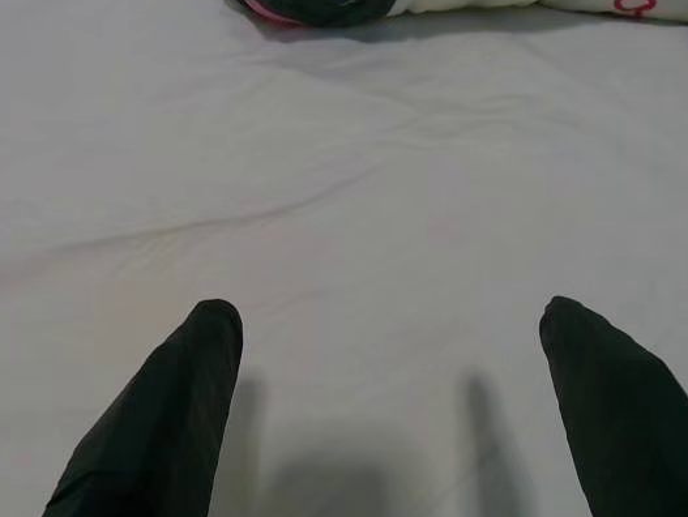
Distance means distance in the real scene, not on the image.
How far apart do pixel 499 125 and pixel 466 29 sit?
0.223 feet

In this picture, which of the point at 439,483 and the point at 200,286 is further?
the point at 200,286

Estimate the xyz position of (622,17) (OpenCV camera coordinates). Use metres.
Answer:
(0.137, -0.119, 0.264)

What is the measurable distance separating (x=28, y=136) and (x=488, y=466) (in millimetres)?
232

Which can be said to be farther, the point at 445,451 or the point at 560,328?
the point at 445,451

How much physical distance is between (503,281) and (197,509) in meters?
0.134

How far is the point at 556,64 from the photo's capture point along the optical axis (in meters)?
0.243

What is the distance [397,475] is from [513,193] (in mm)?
112

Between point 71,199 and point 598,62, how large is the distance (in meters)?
0.236

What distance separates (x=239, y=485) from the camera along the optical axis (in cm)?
15.3

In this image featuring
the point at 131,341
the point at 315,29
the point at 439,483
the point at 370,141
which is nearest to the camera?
the point at 439,483

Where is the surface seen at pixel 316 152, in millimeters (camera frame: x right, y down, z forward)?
(-12, -44, 225)

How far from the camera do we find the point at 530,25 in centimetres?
26.0

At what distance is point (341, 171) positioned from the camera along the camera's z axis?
8.57 inches

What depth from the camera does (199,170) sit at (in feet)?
0.731

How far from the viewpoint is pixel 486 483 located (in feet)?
0.493

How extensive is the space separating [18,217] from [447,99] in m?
0.183

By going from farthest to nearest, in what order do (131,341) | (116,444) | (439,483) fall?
(131,341) > (439,483) > (116,444)

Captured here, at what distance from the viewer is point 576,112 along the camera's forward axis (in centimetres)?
22.5

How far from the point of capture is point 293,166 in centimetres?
22.1

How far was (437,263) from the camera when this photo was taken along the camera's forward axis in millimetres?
190

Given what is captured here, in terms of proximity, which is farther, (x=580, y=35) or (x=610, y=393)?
(x=580, y=35)

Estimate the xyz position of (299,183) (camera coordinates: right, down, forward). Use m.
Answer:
(-0.018, -0.030, 0.215)
